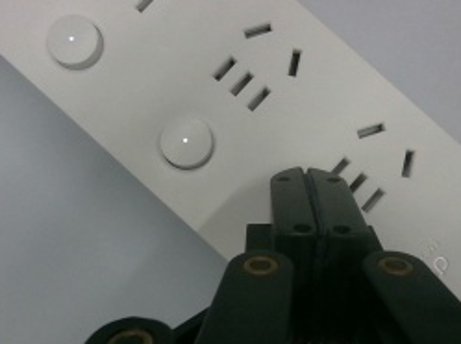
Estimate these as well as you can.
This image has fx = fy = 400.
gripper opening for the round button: 1.4 centimeters
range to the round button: 10.8 centimeters
